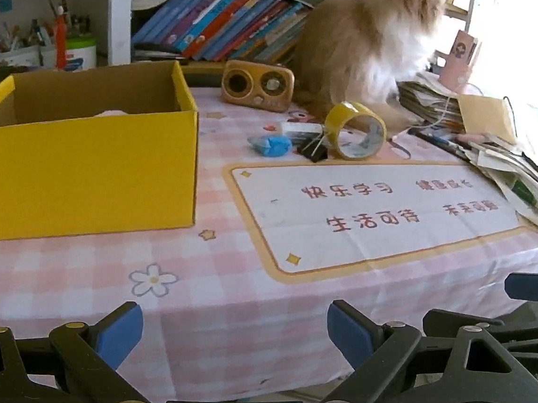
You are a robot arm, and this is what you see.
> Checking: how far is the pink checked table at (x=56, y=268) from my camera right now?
About 27.5cm
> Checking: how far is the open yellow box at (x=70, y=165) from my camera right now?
About 26.6cm
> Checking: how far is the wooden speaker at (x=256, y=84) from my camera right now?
About 61.0cm
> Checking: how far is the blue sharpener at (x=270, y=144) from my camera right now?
About 46.9cm
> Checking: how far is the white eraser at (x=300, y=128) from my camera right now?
About 50.7cm
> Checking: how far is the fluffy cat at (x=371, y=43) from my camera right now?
About 58.7cm
